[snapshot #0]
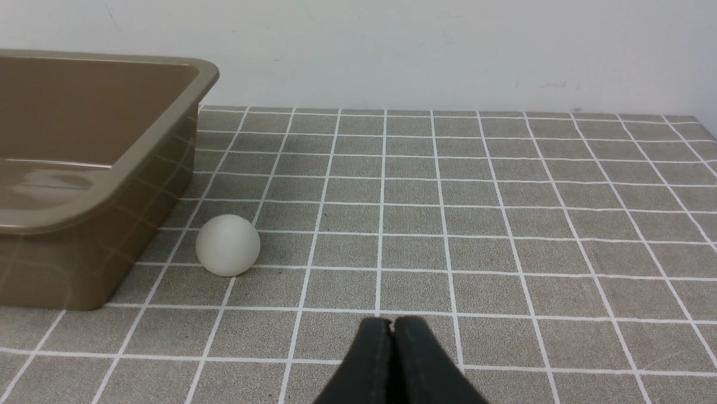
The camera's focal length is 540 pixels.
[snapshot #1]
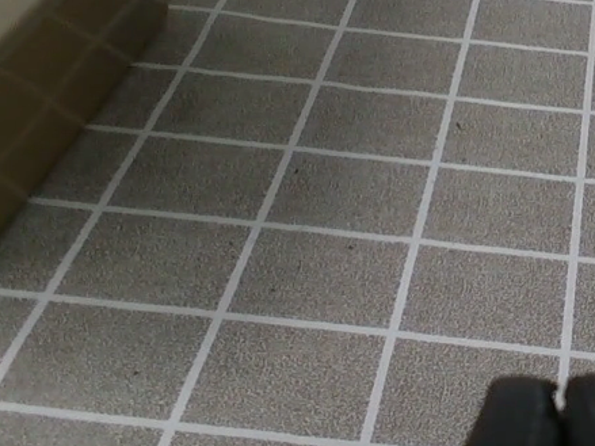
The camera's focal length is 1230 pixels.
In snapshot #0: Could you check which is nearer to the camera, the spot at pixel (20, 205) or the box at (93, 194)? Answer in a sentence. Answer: Between the spot at pixel (20, 205) and the box at (93, 194), the lens is nearest to the box at (93, 194).
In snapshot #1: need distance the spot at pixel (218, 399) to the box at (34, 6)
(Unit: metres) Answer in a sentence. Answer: The vector from the spot at pixel (218, 399) to the box at (34, 6) has a length of 0.109 metres.
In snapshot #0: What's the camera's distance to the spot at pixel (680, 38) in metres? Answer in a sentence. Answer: Measured from the camera, the spot at pixel (680, 38) is 0.530 metres away.
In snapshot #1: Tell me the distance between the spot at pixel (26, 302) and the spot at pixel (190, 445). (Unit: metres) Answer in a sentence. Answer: The segment joining the spot at pixel (26, 302) and the spot at pixel (190, 445) has a length of 0.074 metres.
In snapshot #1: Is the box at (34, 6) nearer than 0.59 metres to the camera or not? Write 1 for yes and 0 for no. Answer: 1
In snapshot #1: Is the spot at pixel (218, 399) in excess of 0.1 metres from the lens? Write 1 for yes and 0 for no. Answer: 1
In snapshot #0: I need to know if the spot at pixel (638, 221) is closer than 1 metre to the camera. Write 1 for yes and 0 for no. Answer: 1
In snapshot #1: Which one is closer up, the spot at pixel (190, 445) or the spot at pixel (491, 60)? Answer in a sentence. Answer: Of the two, the spot at pixel (190, 445) and the spot at pixel (491, 60), the one nearest the camera is the spot at pixel (190, 445).
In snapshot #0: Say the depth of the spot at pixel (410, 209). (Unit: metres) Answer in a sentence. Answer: The distance from the camera to the spot at pixel (410, 209) is 0.433 metres.
